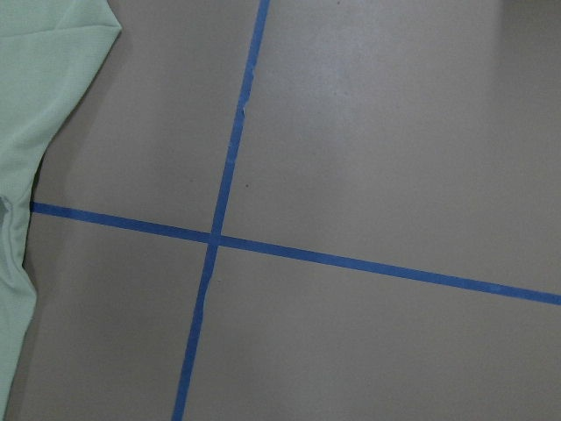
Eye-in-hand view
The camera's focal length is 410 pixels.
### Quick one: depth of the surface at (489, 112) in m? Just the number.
0.417

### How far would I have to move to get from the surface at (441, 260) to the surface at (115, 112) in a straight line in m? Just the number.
0.352

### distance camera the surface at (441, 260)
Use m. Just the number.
0.398

